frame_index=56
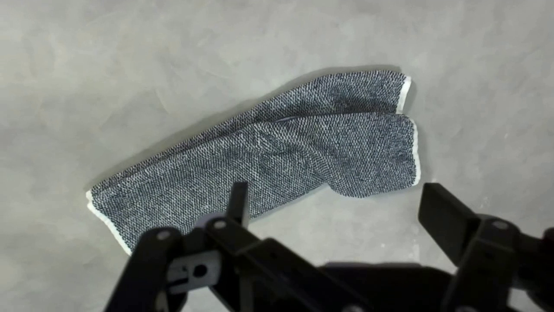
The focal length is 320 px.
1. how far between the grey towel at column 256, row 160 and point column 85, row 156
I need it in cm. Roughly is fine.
20 cm
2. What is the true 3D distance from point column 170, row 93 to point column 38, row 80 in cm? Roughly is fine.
13 cm
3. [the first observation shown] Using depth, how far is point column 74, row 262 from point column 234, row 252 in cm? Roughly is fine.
44 cm
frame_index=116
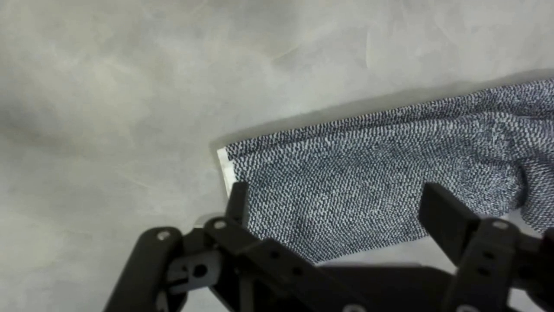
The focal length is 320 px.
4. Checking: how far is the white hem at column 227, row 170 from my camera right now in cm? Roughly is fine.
24 cm
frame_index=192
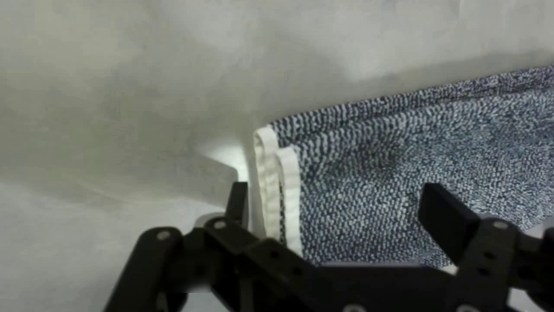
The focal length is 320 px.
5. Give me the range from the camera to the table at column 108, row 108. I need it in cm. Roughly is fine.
13 cm
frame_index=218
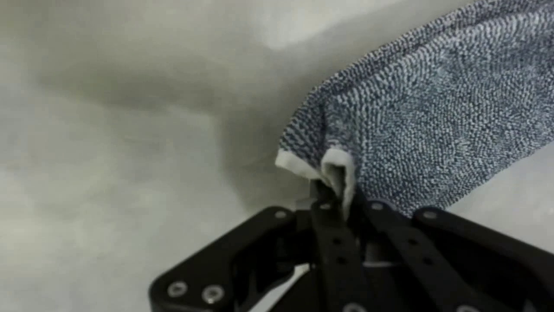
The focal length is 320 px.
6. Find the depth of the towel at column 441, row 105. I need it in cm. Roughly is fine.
17 cm
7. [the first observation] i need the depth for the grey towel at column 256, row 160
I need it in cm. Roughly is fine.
38 cm
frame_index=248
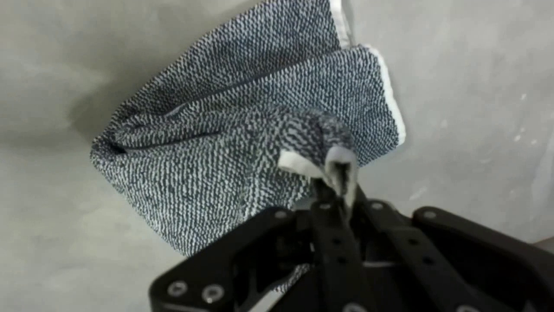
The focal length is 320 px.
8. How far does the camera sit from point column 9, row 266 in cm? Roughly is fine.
30 cm
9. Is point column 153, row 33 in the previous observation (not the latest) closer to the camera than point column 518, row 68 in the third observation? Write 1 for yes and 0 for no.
1
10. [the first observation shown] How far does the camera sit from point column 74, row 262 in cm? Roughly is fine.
43 cm
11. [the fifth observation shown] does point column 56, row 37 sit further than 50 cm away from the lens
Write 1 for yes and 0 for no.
0
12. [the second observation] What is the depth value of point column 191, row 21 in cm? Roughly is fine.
23 cm
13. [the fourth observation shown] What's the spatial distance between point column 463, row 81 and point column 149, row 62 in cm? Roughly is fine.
17 cm
